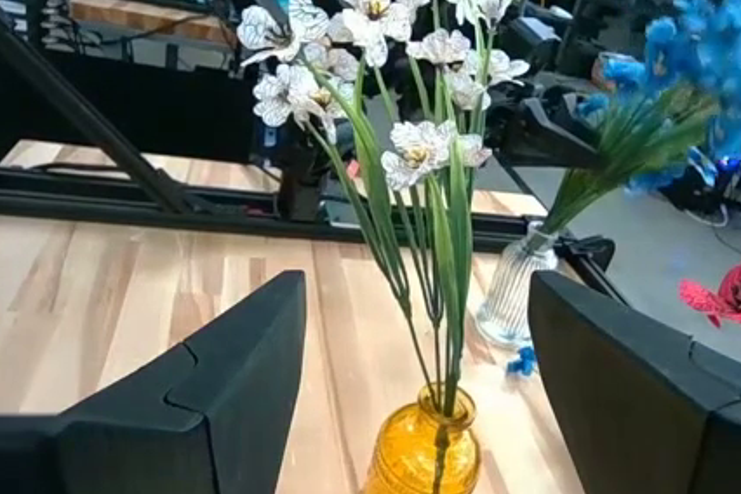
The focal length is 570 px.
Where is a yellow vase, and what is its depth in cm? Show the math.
Position in the image: (425, 467)
Edge pixels: (374, 452), (478, 462)
Size in pixels = sqrt((478 - 374)^2 + (462 - 452)^2) = 104 px
Real size ≈ 6.1 cm
Depth = focal length * real size / size in pixels = 570 * 6.1 / 104 = 33.4 cm
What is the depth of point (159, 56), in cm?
155.3
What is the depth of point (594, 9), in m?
4.76
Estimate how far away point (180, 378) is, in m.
0.06
